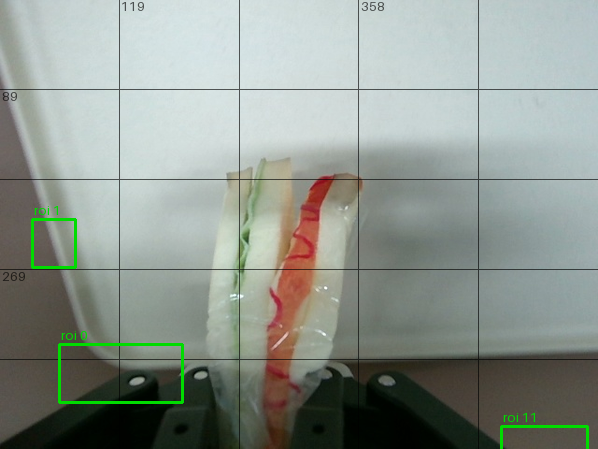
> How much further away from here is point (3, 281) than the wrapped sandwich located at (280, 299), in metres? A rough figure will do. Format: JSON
{"result_m": 0.13}
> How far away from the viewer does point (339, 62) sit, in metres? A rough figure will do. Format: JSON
{"result_m": 0.19}
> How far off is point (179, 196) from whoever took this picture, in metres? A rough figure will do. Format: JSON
{"result_m": 0.21}
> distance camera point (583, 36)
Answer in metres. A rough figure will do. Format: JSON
{"result_m": 0.18}
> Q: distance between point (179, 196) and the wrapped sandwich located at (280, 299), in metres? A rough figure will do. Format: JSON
{"result_m": 0.13}
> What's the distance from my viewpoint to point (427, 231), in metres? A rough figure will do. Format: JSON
{"result_m": 0.22}
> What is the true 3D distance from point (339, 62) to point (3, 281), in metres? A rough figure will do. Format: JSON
{"result_m": 0.25}
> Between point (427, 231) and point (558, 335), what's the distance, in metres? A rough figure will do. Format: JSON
{"result_m": 0.13}
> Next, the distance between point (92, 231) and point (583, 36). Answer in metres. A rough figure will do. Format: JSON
{"result_m": 0.29}
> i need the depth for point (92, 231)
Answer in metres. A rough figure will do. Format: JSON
{"result_m": 0.22}
